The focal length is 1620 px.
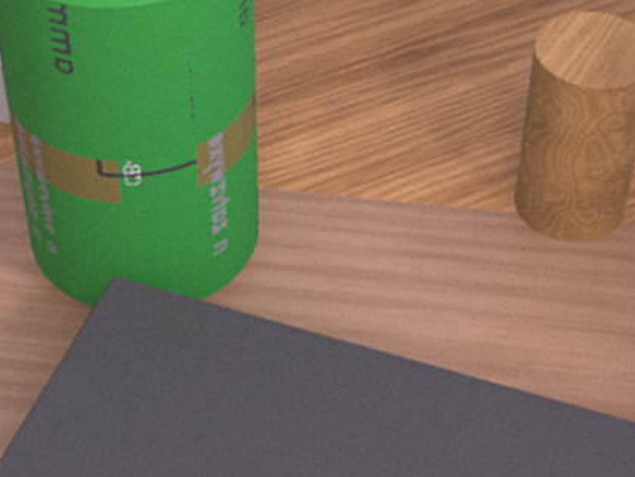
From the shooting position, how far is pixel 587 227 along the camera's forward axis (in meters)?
0.552

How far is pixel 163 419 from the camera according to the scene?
0.455m

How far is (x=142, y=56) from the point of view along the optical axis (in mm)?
449

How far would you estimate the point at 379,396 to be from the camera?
18.17 inches

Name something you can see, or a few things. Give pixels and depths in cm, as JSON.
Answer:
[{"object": "cylinder", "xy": [583, 125], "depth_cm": 51.9}, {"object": "jar", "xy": [127, 59], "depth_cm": 44.9}]

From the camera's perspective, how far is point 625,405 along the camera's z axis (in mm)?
508

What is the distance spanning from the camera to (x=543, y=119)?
0.527 metres

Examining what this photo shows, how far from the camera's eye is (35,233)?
0.525 meters

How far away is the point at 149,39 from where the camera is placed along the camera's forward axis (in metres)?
0.446
